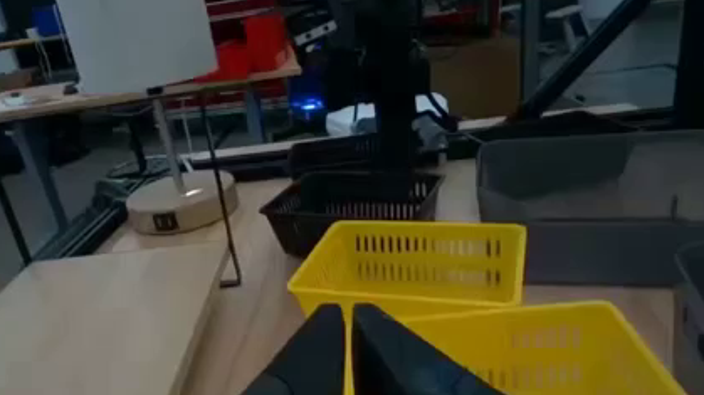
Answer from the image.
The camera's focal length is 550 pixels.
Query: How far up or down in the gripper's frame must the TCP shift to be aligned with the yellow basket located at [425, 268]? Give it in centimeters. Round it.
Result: For the arm to point straight at the yellow basket located at [425, 268], its up/down shift in the gripper's own frame is 12 cm down.
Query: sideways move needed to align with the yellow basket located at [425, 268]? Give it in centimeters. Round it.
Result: Roughly 9 cm right for the yellow basket located at [425, 268].
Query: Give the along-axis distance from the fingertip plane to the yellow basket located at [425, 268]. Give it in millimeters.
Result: 320 mm in the pointing direction.
